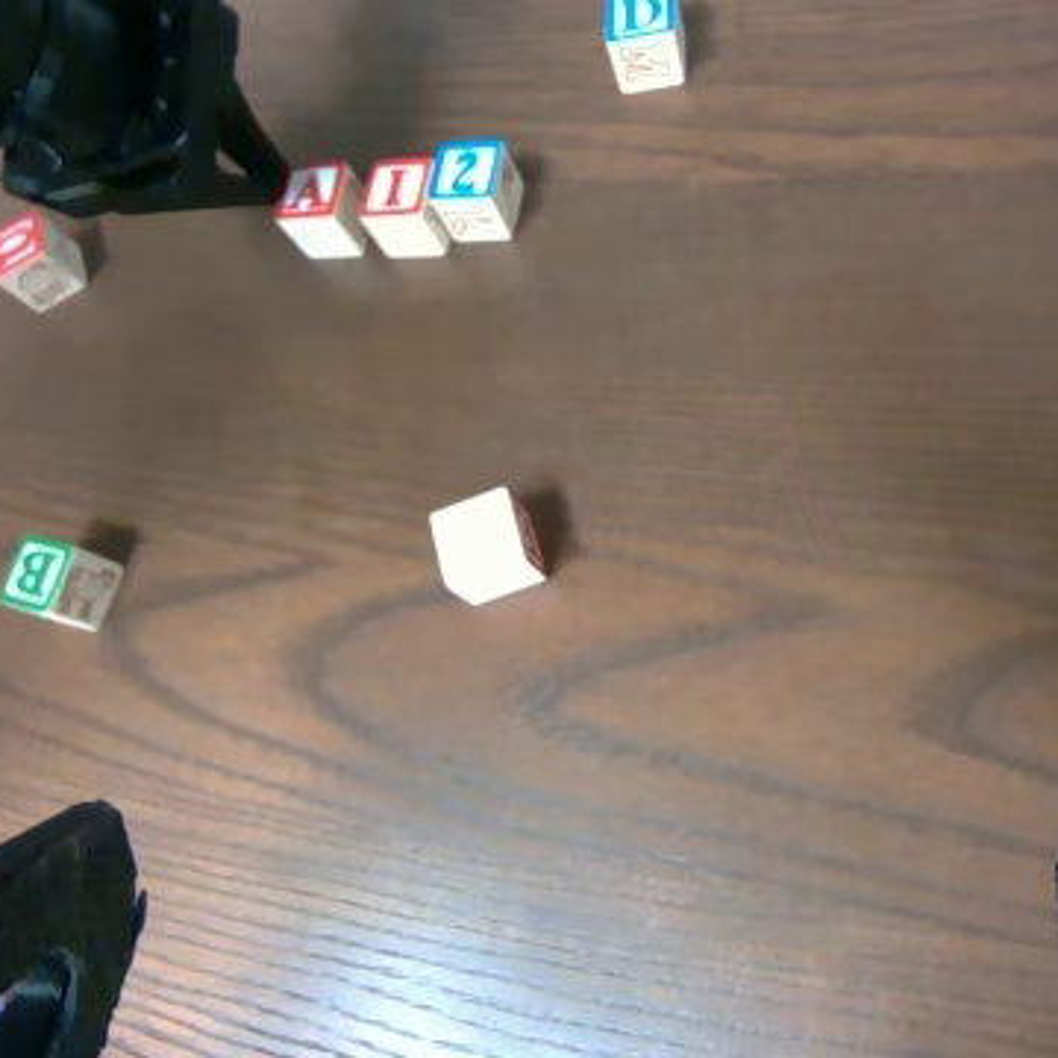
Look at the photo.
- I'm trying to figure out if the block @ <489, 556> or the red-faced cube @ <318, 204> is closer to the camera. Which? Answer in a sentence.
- Comparing how far the block @ <489, 556> and the red-faced cube @ <318, 204> are from the camera, the nearer is the block.
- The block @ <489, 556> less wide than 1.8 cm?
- No
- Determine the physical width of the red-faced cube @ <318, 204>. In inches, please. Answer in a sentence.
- The real width of the red-faced cube @ <318, 204> is roughly 1.3 in.
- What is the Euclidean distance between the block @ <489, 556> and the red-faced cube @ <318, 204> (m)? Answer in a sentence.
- The distance from the block @ <489, 556> to the red-faced cube @ <318, 204> is 0.187 m.
